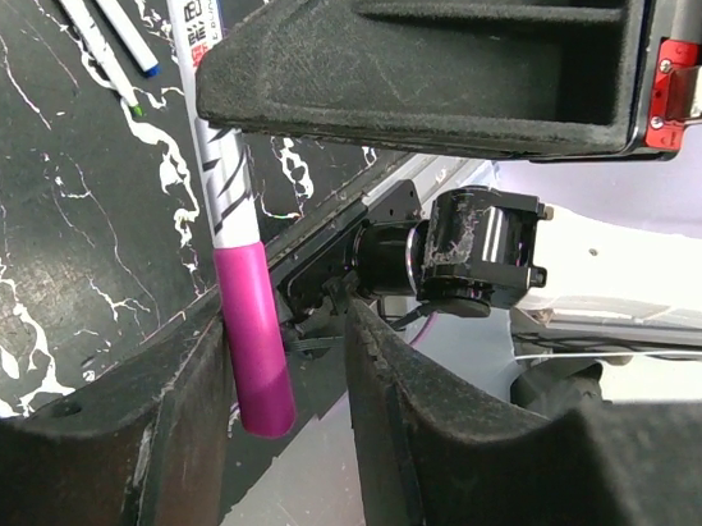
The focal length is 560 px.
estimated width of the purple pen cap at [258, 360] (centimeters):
1.1
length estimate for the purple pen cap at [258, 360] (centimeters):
4.3
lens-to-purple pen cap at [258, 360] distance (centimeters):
12.0
